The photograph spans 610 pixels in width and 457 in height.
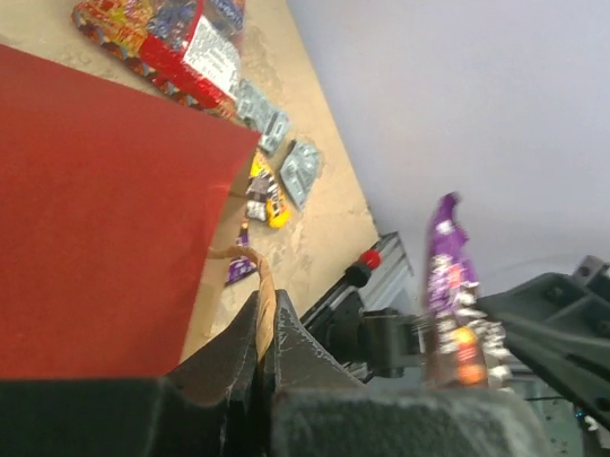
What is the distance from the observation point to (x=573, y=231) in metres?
0.701

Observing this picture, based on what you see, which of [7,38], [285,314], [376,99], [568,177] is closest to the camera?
[285,314]

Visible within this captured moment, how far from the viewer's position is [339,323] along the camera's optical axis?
2.188 ft

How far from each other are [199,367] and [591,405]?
235 mm

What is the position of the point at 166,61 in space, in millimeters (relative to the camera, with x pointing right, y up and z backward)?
(-153, 185, -478)

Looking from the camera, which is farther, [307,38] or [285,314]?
[307,38]

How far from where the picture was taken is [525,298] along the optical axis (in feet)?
0.818

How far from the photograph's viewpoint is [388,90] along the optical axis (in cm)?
77.4

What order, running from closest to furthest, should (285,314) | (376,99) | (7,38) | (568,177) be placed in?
(285,314) < (7,38) < (568,177) < (376,99)

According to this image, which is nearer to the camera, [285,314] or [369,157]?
[285,314]

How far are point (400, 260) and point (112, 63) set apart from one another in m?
0.625

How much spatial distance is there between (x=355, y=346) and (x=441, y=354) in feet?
1.456

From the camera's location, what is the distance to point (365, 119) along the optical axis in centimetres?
81.7

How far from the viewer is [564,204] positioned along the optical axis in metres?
0.692

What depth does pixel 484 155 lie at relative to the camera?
0.729 m

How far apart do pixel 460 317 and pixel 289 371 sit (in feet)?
0.479

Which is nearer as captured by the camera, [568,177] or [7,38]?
[7,38]

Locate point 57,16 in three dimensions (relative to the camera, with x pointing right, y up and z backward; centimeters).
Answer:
(-25.8, 22.1, -44.3)

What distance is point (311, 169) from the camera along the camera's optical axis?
704 mm

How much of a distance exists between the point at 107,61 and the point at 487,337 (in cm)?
47.3

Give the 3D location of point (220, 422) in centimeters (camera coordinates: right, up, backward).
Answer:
(-0.9, -2.0, -4.5)

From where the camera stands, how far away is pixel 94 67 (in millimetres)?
467

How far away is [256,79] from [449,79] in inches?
12.21
